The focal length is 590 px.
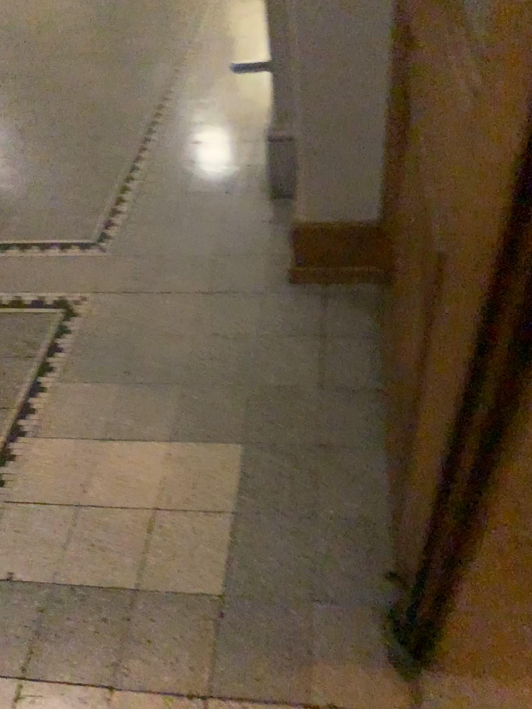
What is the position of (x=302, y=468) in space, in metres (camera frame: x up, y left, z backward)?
(-0.31, -0.10, -1.52)

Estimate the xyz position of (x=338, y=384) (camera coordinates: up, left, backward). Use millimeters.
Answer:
(-110, -213, -1700)

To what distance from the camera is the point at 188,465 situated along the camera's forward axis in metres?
1.56

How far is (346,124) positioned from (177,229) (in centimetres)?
88

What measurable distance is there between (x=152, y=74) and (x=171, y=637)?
3.00 metres

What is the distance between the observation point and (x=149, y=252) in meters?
2.19

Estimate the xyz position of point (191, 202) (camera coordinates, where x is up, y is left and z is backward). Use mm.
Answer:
(593, 301, -2395)

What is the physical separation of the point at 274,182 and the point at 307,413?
102 cm

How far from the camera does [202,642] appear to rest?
126cm

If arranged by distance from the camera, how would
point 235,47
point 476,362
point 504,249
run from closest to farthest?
point 504,249 < point 476,362 < point 235,47

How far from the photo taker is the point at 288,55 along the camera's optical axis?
5.56 ft

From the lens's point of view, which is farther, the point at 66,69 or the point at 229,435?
the point at 66,69

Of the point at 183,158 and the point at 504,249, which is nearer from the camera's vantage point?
the point at 504,249

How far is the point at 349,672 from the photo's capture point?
1203 millimetres

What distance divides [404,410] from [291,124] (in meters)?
1.21

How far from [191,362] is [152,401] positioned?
18 centimetres

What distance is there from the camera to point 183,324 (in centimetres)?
192

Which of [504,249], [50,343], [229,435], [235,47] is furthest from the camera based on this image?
[235,47]

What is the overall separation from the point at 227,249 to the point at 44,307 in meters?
0.68

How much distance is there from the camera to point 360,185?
1.76 meters

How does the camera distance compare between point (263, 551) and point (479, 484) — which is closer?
point (479, 484)

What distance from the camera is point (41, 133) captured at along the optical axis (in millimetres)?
2941

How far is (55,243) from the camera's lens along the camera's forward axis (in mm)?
2291
